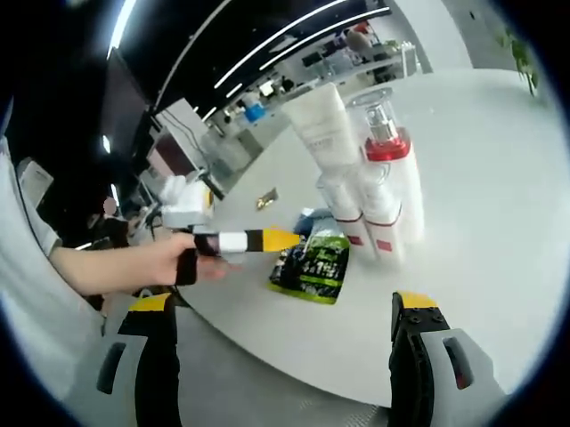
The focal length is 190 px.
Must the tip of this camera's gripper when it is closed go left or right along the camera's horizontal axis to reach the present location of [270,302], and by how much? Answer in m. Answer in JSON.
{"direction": "left", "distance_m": 0.028}

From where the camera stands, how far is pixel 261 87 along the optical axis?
3884mm

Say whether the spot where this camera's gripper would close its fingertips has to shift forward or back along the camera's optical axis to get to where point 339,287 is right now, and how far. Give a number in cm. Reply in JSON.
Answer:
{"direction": "forward", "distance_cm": 7.5}

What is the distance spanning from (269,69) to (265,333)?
501.1 cm

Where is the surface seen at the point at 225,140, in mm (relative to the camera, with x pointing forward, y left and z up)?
(3446, 1127, 1460)

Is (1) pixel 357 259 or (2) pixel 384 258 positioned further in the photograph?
(1) pixel 357 259

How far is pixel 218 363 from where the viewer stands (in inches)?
8.05

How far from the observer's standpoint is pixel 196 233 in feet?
0.721

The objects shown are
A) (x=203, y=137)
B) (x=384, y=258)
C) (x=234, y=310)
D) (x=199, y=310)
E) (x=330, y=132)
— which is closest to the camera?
(x=330, y=132)

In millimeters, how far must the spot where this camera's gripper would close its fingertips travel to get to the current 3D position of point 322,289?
101

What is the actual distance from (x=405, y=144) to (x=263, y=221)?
1.120ft

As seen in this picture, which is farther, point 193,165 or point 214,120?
point 214,120

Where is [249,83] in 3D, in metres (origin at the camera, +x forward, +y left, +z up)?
(3.869, 0.819, 3.301)

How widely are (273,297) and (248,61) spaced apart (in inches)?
201.90

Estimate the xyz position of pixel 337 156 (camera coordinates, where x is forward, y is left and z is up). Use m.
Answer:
(0.153, -0.048, 0.050)

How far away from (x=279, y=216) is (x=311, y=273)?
17.7cm

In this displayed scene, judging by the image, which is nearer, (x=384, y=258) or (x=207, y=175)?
(x=384, y=258)

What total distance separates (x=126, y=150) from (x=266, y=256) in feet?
2.792

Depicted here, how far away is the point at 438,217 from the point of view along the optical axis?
0.579 ft

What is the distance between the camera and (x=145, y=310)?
71 millimetres

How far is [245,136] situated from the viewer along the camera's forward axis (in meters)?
3.365

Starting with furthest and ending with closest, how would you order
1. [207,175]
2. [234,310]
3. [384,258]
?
[207,175] > [234,310] > [384,258]

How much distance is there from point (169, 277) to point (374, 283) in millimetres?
257

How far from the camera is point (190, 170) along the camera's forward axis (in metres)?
0.687

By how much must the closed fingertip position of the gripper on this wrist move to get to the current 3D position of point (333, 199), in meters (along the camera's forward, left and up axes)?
(0.028, -0.032, 0.068)

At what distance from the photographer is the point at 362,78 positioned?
6.188 feet

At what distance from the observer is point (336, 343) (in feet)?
0.511
